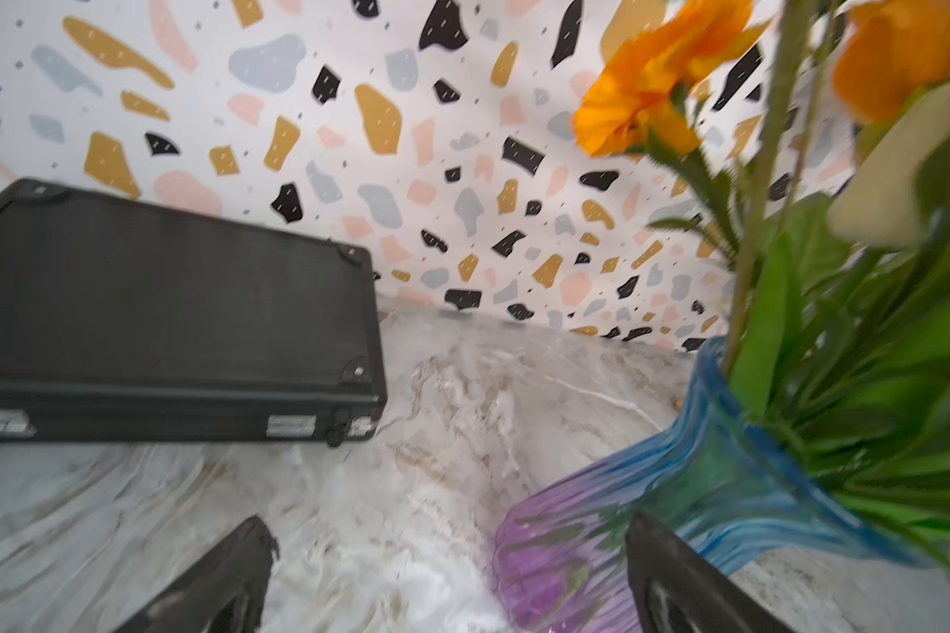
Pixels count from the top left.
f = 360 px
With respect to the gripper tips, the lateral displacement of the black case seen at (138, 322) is 21.5 centimetres left.
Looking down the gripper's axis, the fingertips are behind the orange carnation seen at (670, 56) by 9.5 centimetres.
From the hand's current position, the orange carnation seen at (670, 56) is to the right.
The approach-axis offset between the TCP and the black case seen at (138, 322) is 15.9 centimetres.
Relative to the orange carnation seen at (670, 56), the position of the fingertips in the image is lower.
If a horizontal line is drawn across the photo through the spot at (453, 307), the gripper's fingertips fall below it.
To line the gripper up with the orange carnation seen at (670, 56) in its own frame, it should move 8.1 centimetres right and 11.3 centimetres up.
